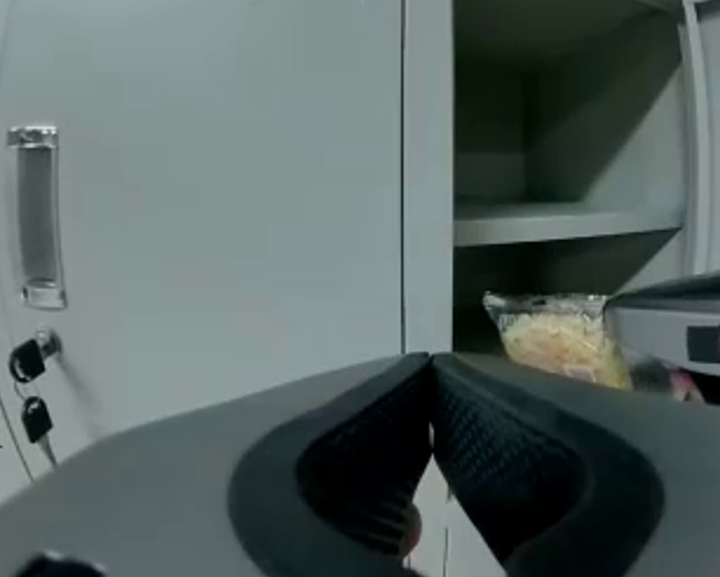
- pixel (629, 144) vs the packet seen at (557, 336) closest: The packet seen at (557, 336).
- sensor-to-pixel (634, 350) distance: 15.9 centimetres.
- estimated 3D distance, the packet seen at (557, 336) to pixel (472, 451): 14.9 centimetres.
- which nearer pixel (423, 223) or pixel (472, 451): Pixel (472, 451).
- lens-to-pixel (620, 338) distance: 16.8 centimetres.
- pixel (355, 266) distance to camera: 20.0 centimetres.
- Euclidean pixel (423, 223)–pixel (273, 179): 8.6 centimetres.
